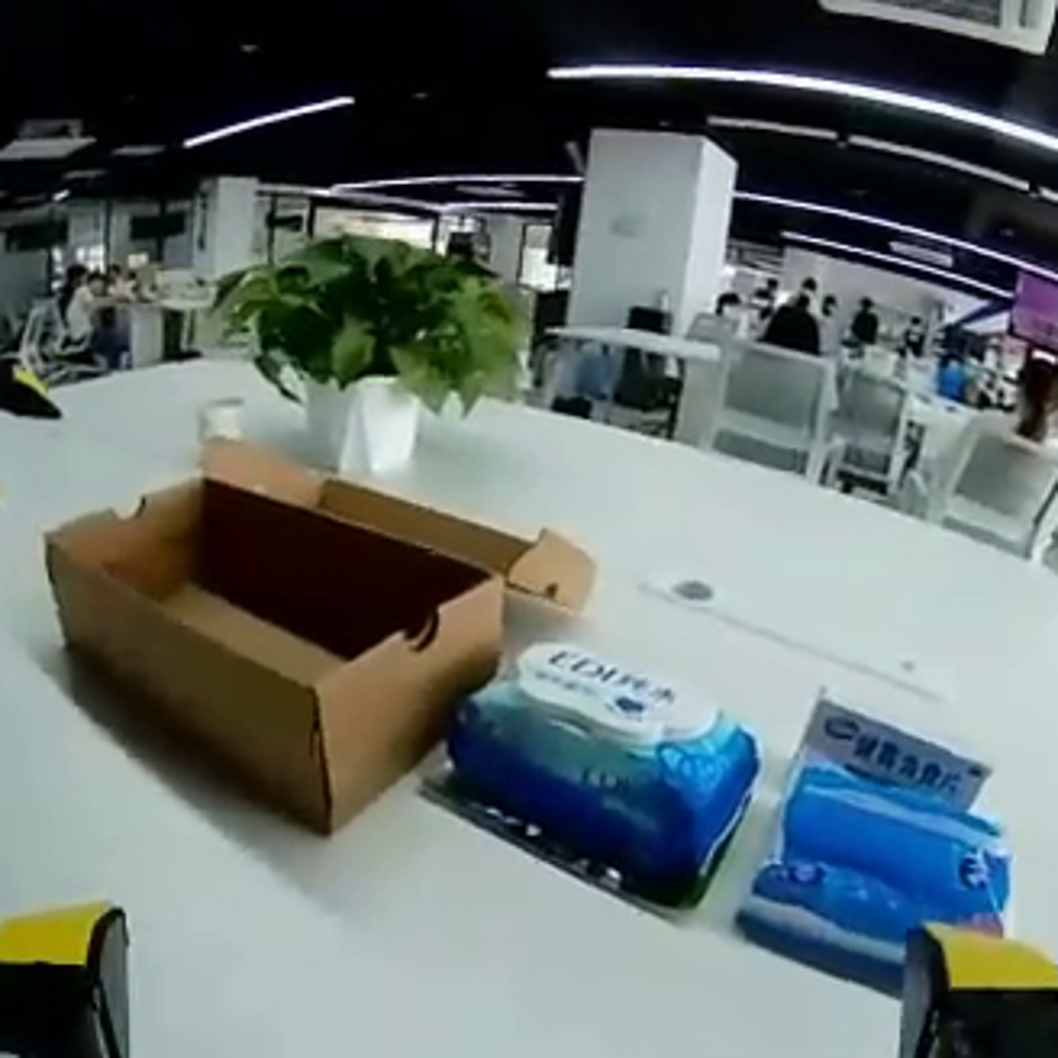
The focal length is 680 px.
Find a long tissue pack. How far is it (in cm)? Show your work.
Pixel: (604, 759)
Edges: (473, 694), (733, 830)
Apparent span = sqrt((733 - 473)^2 + (830 - 694)^2) = 293 px
Physical span: about 14.7 cm
Depth = focal length * physical span / apparent span = 680 * 14.7 / 293 = 34.1 cm
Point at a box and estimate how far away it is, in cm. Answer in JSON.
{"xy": [304, 617], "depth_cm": 48.7}
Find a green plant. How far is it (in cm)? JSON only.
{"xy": [353, 308], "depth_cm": 70.2}
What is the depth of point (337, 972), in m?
0.25
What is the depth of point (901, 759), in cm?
34.0
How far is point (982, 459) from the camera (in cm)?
183.1
